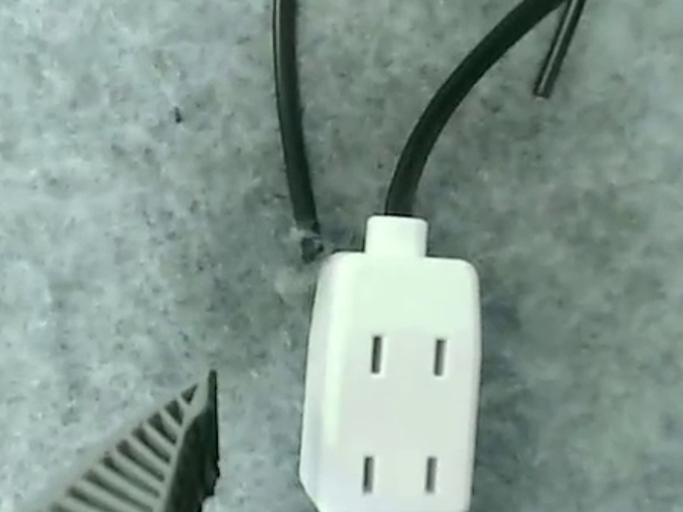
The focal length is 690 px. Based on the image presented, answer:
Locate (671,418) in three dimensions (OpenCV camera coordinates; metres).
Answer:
(0.072, 0.036, 0.155)

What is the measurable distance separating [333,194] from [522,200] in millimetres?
39

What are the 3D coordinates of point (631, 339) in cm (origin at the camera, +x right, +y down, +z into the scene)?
(6.2, 1.8, 15.1)

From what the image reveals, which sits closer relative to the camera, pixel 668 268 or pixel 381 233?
pixel 381 233

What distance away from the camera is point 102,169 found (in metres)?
0.132

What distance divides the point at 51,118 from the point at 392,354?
0.078m

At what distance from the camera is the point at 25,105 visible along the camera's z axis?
5.07 inches

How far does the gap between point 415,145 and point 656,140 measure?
50mm

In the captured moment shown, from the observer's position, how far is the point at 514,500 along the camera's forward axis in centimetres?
15.3

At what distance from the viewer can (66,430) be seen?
138 millimetres

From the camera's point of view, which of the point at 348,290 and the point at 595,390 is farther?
the point at 595,390

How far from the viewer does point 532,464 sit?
0.500ft

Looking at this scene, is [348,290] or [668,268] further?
[668,268]

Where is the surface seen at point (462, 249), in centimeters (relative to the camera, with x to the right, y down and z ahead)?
(2.5, -0.1, 14.4)

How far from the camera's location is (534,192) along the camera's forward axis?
144 millimetres

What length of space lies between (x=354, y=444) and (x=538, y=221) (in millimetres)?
60

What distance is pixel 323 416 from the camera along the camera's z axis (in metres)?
0.122

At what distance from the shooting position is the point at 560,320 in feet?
0.487

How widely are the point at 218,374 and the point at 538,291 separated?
0.226ft

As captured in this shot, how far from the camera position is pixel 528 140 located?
14.3cm

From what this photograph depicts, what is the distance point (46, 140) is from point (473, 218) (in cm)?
8.6
